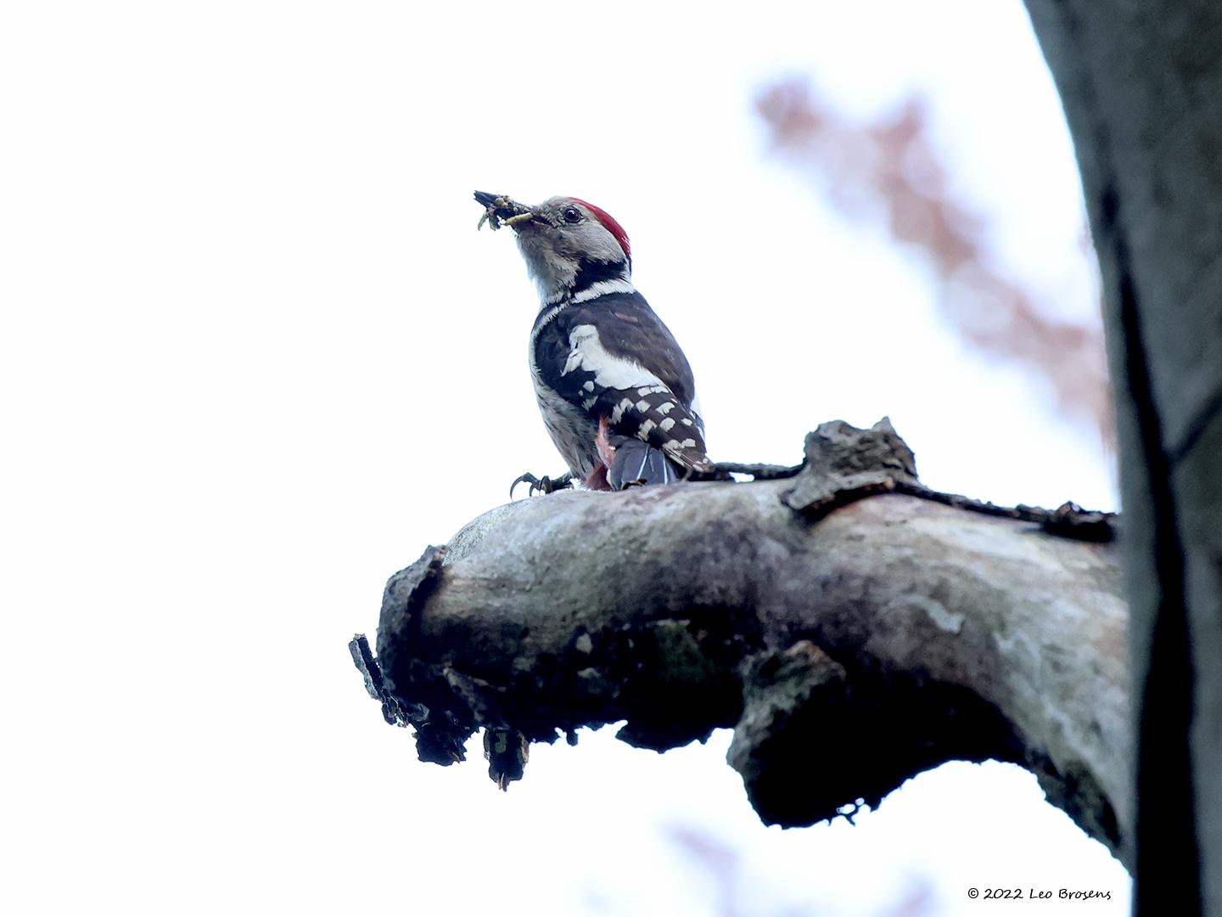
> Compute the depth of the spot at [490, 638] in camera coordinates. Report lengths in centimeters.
43.9
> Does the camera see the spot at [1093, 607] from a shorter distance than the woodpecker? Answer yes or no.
yes
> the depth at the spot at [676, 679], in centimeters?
42.2
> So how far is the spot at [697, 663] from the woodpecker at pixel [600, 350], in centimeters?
33.1
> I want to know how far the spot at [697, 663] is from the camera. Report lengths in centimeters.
41.9
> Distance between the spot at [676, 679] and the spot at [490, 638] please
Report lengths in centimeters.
4.4
